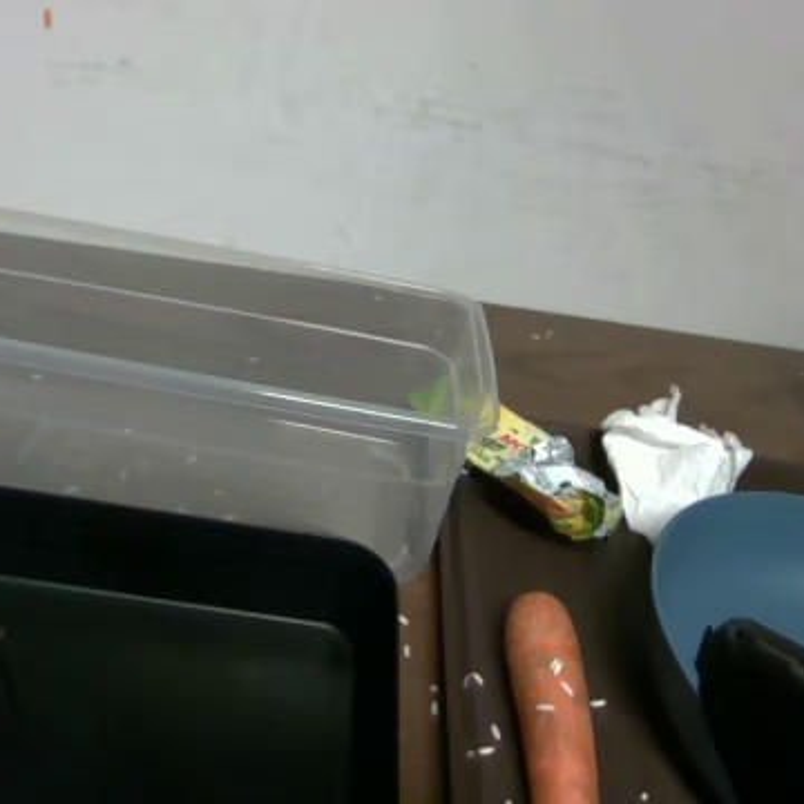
- would 8 cm of forward travel leave the gripper short of the shallow black bin at pixel (202,633)
(yes/no)
- Yes
- How much more must the gripper move forward for its fingers to be level with the white tissue at pixel (677,465)?
- 28 cm
- gripper to the shallow black bin at pixel (202,633): go left or go right?
- Left
- so is the white tissue at pixel (677,465) left of the tool tip or what
(yes/no)
- No
